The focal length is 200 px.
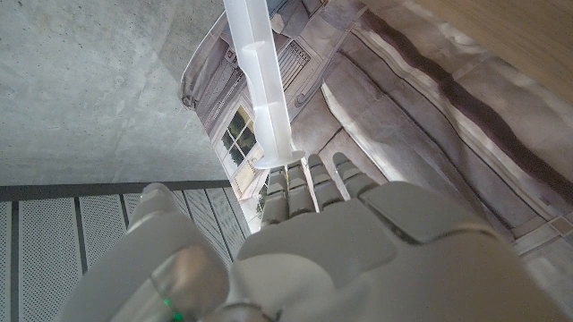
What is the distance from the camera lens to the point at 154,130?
1.15 meters

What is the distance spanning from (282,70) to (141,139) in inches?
36.25

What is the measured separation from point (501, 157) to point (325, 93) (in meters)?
0.40

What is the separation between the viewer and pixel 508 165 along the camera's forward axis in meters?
0.40

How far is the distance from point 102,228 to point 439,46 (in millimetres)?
1602

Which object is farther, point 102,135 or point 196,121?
point 196,121

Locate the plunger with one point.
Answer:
(260, 89)

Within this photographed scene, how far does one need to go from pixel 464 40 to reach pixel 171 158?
153.6 cm

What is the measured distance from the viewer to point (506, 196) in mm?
398

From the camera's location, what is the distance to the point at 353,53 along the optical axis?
537mm

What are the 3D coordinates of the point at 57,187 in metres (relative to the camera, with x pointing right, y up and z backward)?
(-1.213, -0.109, -1.086)

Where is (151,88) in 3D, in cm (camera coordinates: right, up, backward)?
(-62.6, 33.9, -96.4)

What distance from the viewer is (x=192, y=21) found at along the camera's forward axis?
832mm

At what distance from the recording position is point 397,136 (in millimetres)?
461

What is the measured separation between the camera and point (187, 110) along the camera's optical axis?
46.05 inches

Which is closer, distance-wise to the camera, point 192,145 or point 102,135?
point 102,135

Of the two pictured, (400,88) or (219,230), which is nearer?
(400,88)

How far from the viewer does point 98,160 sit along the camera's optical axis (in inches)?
43.47
